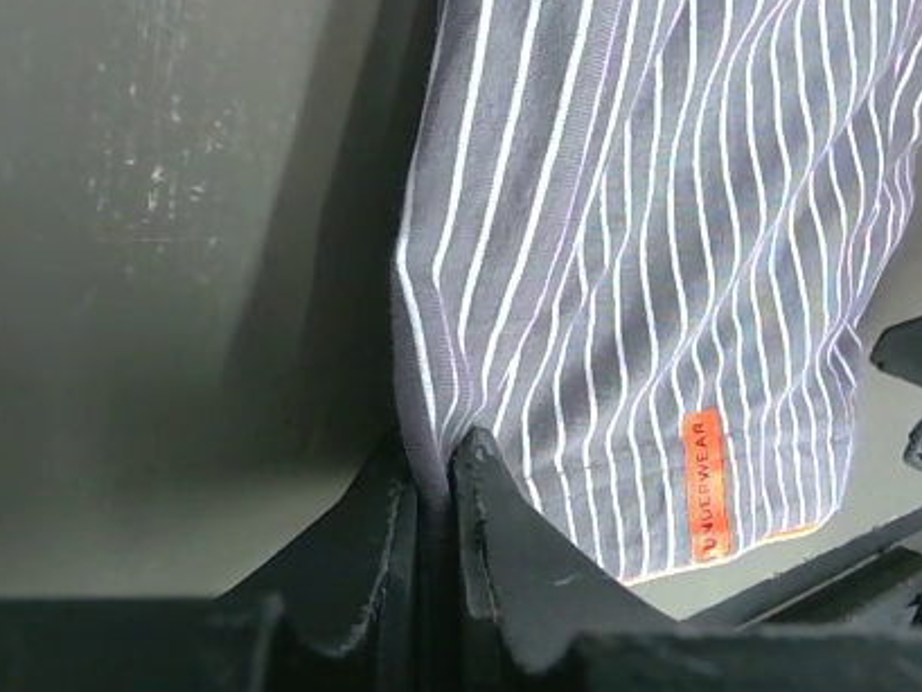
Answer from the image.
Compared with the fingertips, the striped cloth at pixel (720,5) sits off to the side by 4.9 cm to the right.
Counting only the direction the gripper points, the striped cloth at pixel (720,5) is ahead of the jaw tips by 6.4 cm.
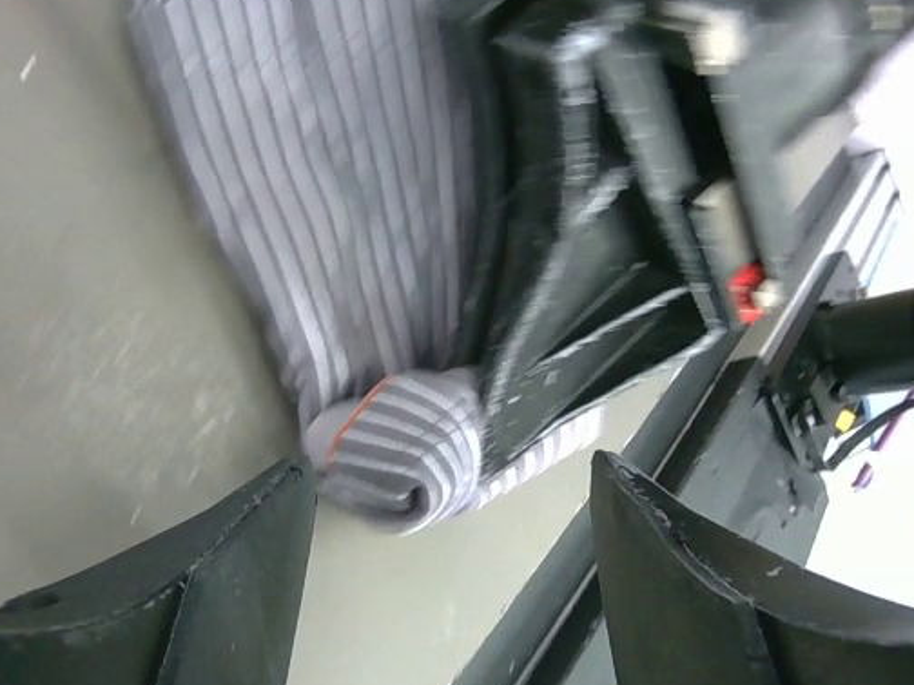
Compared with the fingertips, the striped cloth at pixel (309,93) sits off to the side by 3.9 cm to the left.
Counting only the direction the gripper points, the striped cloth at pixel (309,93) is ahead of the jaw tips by 10.3 cm.
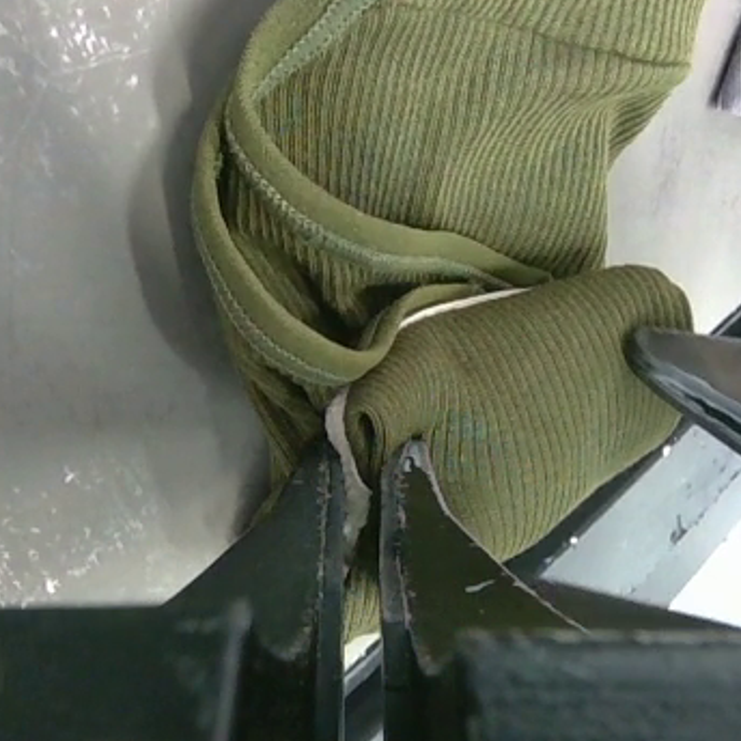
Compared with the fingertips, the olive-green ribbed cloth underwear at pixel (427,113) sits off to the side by 0.9 cm to the right.
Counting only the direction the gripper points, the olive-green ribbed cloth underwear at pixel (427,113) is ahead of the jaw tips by 3.1 cm.
